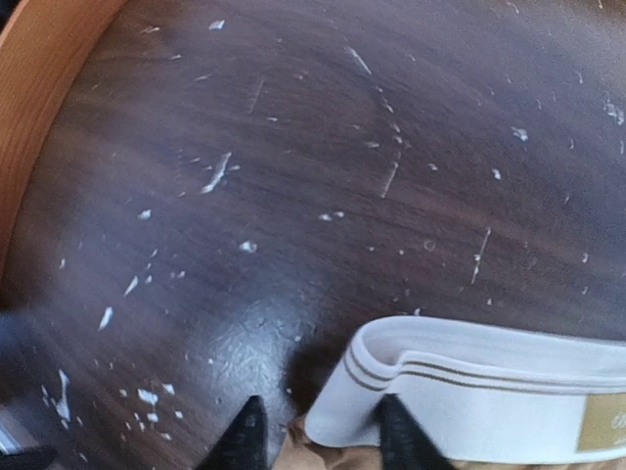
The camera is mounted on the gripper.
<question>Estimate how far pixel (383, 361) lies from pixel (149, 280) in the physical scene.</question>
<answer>About 8.9 centimeters</answer>
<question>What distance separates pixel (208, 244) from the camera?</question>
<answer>About 11.1 centimeters</answer>
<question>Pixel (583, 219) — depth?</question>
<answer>About 9.2 centimeters</answer>
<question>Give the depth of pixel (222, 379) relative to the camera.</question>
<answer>About 11.0 centimeters</answer>
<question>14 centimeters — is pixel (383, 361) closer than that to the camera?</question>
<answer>Yes</answer>
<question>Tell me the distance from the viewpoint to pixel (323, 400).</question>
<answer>About 9.3 centimeters</answer>
